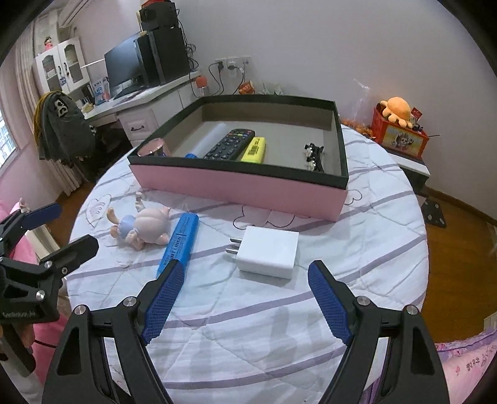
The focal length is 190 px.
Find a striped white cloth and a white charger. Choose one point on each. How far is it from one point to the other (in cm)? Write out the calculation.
Striped white cloth: pixel (247, 337), depth ≈ 12.9 cm
White charger: pixel (264, 251), depth ≈ 15.9 cm
Difference in the image plane ≈ 6.8 cm
Depth difference = 15.9 - 12.9 = 3.0 cm
Total distance = sqrt(difference in the image plane^2 + depth difference^2) = sqrt(6.8^2 + 3.0^2) = 7.4 cm
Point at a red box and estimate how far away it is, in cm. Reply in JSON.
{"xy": [392, 136], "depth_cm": 73.5}
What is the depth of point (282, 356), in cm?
11.5
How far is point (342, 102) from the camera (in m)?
0.897
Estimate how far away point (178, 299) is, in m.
0.157
